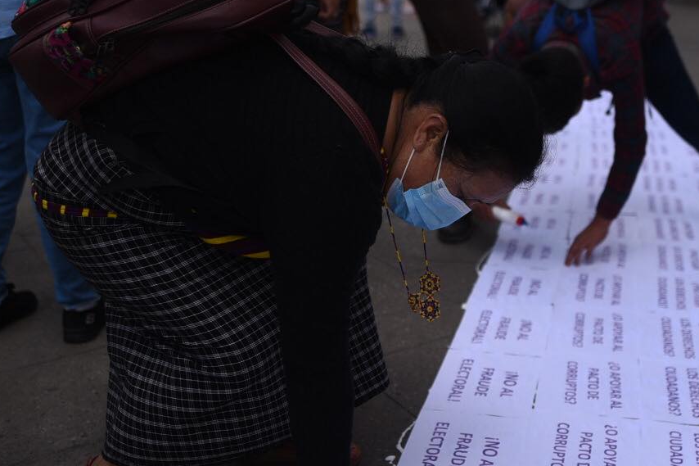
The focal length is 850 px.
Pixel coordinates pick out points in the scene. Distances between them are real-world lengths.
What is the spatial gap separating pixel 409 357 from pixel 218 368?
0.92 m

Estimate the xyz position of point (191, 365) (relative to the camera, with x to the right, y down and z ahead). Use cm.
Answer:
(-31, 27, 177)

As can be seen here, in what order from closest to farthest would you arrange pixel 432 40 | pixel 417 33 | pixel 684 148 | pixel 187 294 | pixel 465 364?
pixel 187 294, pixel 465 364, pixel 432 40, pixel 684 148, pixel 417 33

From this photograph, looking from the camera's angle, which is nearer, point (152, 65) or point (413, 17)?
point (152, 65)

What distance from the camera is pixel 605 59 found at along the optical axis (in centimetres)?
274

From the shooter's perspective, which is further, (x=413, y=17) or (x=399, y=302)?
(x=413, y=17)

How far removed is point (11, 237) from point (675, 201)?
278 centimetres

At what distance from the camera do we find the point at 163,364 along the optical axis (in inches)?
70.3

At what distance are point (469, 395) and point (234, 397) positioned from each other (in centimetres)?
77

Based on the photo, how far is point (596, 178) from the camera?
13.4 ft

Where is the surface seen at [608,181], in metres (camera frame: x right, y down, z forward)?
(0.92, -0.18, 2.94)

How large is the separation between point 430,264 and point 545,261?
0.44 meters

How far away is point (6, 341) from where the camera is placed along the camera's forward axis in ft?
9.15

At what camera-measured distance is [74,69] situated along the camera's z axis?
5.15 feet

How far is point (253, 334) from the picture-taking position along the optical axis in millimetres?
1754

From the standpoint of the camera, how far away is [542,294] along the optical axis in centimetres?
290

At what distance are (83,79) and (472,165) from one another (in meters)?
0.70

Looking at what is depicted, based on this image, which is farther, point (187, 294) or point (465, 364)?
point (465, 364)

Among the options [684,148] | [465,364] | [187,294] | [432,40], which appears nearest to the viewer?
[187,294]

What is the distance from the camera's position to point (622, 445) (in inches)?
80.2

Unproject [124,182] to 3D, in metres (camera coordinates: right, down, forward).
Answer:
(-0.41, -0.09, 1.65)

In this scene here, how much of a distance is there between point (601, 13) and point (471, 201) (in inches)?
60.5

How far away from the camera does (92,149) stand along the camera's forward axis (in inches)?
67.0
